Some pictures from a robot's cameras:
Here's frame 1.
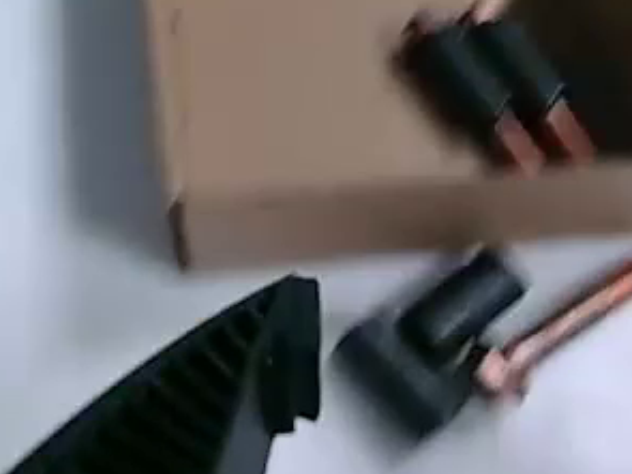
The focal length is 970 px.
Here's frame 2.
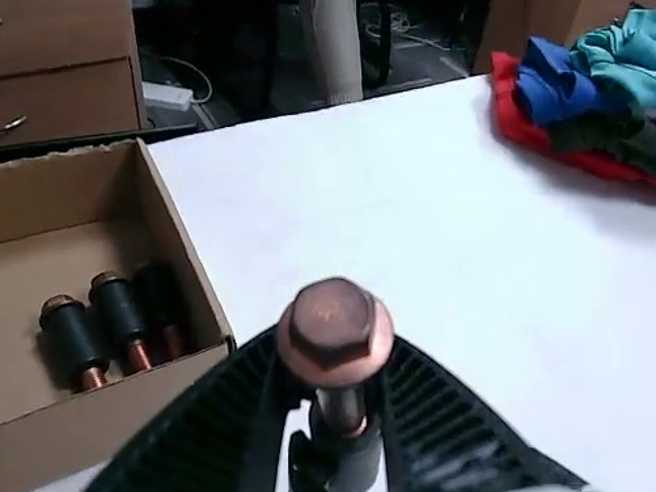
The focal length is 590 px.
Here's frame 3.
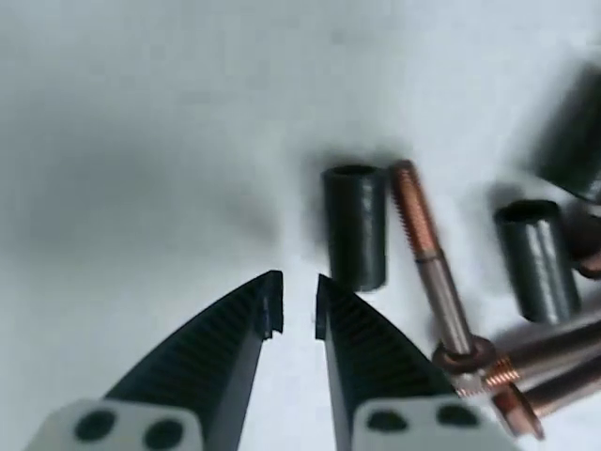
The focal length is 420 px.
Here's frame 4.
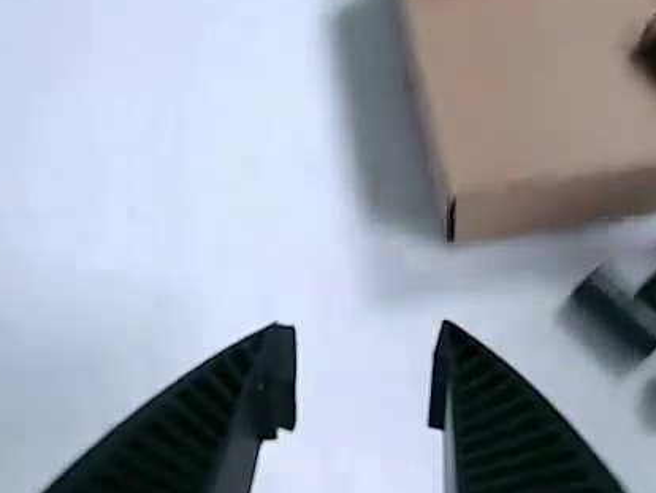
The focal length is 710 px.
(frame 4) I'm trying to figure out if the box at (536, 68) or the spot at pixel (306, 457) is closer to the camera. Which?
the spot at pixel (306, 457)
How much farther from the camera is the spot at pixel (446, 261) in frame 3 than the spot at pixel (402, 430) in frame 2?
1.5 inches
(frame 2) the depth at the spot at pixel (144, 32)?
75.9 inches
